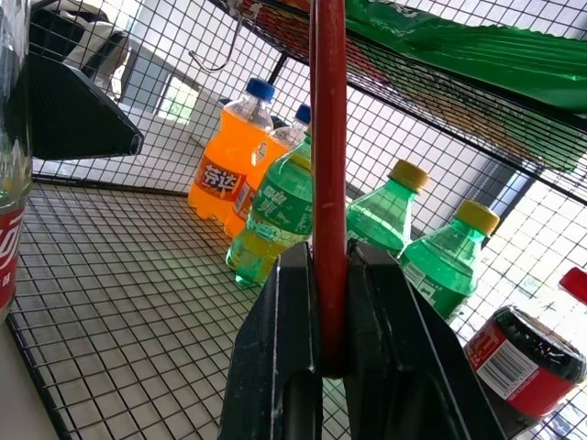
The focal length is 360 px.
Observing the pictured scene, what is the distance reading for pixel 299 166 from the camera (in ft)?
0.94

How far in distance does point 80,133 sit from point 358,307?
9.9 centimetres

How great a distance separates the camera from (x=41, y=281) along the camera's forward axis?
213 millimetres

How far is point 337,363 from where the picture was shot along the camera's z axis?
7.3 centimetres

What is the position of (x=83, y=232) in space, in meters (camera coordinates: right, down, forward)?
(-0.155, 0.010, 0.272)

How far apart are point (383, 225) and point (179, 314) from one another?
6.46 inches

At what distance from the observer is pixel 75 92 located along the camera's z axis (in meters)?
0.11

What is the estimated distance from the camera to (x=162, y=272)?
0.904 ft

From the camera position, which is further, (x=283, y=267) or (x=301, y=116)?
(x=301, y=116)

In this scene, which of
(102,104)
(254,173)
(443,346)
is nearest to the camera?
(443,346)

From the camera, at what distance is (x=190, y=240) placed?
1.104ft

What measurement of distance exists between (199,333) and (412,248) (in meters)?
0.17

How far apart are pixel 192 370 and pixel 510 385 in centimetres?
19.3

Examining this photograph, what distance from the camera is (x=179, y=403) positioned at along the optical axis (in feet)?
0.61

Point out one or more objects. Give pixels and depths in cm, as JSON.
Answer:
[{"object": "red bottle opener", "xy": [327, 165], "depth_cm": 7.7}]

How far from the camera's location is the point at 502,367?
0.732ft

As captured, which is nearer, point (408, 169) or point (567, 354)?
point (567, 354)

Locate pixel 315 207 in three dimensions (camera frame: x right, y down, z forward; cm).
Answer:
(0.6, -0.3, 7.8)
